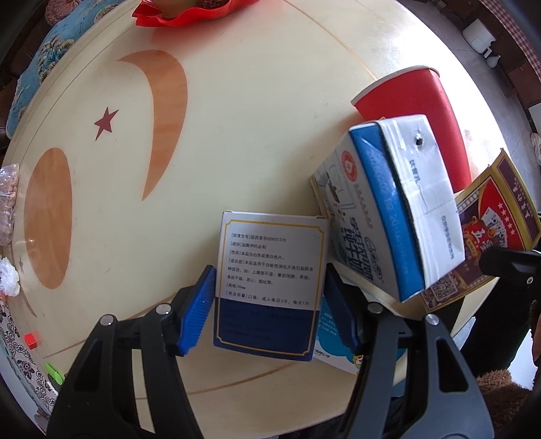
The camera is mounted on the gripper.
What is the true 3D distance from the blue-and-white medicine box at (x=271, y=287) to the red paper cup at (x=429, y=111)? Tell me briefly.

roughly 14.4 centimeters

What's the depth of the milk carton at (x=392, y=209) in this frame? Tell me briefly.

Close to 5.9 centimeters.

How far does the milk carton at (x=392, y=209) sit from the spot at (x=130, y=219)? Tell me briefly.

~18.1 centimeters

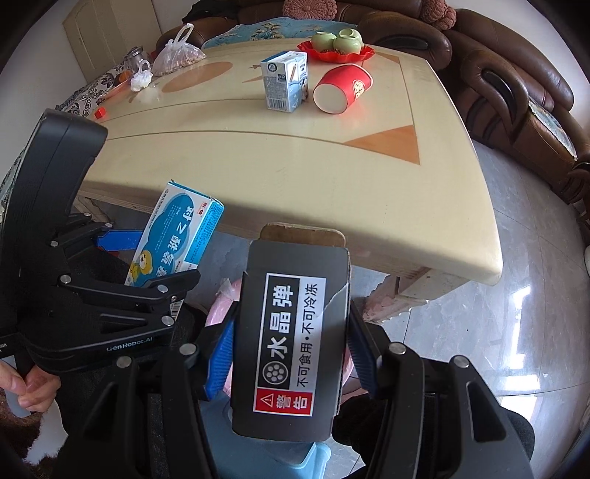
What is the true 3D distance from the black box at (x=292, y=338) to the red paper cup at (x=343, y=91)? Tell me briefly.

roughly 29.3 centimeters

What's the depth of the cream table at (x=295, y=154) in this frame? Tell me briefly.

Close to 24.9 centimeters.

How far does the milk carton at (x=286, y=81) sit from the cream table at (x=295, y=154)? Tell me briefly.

~11.3 centimeters

